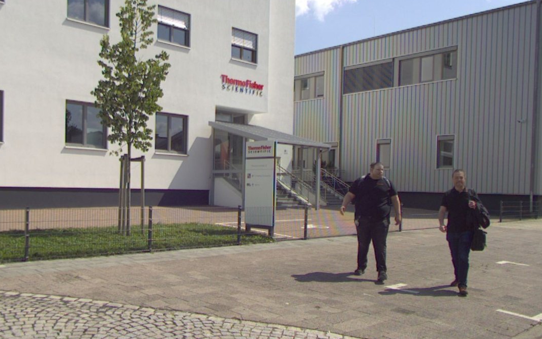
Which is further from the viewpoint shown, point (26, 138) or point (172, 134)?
point (172, 134)

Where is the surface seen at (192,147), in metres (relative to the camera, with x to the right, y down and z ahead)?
(-3.63, -0.97, 23.08)

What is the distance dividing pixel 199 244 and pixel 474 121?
22.9 meters

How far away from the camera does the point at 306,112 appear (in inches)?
1460

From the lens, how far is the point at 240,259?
9438mm

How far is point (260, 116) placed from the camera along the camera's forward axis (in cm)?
2795

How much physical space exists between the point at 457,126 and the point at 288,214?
46.4 ft

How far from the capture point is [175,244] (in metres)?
10.2

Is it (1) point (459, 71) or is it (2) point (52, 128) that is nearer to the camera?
(2) point (52, 128)

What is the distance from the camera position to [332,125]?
35610mm

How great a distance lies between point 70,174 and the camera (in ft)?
60.5

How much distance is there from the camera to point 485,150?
29.3 metres

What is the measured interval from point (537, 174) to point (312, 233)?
1778 centimetres

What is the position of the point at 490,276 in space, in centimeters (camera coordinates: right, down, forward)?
(374, 180, 949)

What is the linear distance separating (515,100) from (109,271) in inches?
1027

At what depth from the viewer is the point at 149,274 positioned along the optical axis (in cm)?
744

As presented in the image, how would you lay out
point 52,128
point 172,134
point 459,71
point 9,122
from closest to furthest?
point 9,122 → point 52,128 → point 172,134 → point 459,71

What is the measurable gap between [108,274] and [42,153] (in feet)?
39.9

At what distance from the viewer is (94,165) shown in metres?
19.2

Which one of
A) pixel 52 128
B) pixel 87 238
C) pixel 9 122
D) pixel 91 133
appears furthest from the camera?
pixel 91 133

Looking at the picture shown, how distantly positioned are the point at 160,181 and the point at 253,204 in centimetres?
938

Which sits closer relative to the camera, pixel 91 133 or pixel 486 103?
pixel 91 133

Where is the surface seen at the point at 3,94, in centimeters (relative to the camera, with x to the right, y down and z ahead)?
(-934, -255, 1656)
